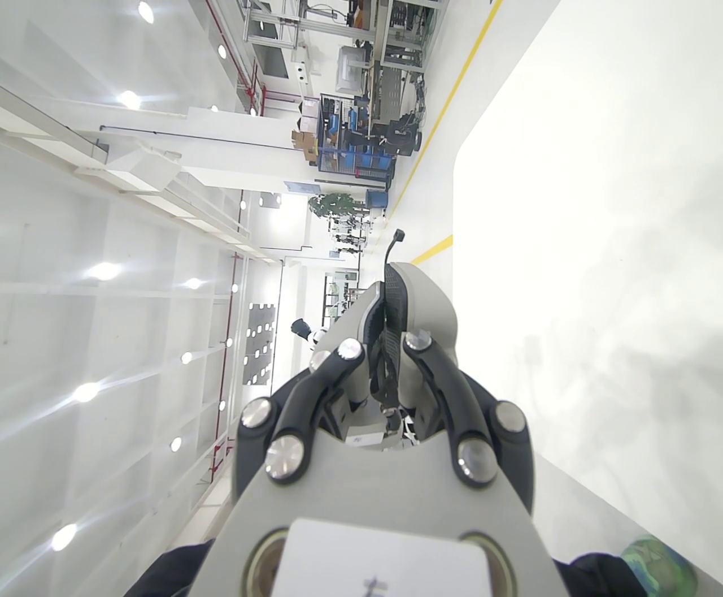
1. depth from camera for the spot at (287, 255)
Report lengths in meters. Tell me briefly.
Measured from the camera, the spot at (287, 255) is 7.26 m away.
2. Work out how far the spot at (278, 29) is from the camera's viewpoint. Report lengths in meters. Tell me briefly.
Along the camera's viewing axis, the spot at (278, 29) is 3.48 m out.
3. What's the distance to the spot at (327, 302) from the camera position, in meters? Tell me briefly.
The distance between the lens and the spot at (327, 302) is 7.03 m.
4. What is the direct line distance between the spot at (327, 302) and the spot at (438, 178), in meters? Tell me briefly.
Between the spot at (327, 302) and the spot at (438, 178), the distance is 5.09 m.
